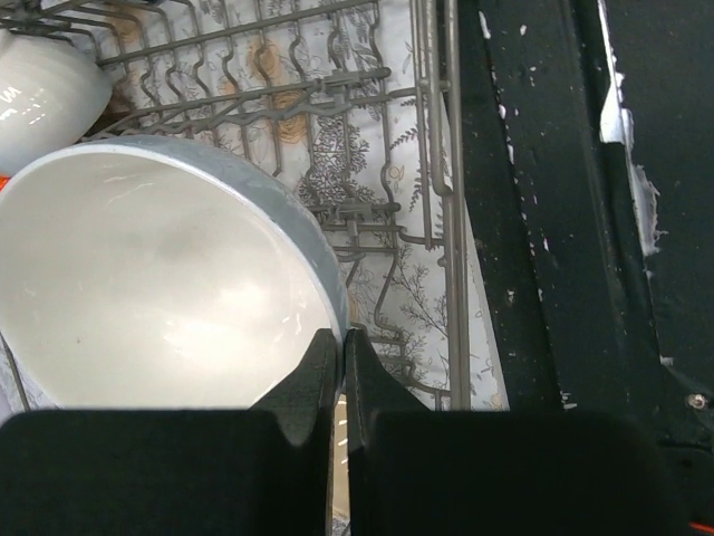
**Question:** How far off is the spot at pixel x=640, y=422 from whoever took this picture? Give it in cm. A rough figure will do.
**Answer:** 30 cm.

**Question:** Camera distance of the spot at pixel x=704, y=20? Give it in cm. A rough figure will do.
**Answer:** I'd estimate 23 cm.

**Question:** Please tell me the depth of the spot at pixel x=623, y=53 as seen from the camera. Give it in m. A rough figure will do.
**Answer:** The spot at pixel x=623, y=53 sits about 0.25 m away.

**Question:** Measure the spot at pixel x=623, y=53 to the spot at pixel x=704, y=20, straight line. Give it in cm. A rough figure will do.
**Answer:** roughly 3 cm

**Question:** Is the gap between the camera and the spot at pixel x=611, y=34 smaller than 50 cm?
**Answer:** Yes

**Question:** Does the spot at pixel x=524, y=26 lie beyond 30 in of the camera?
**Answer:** No

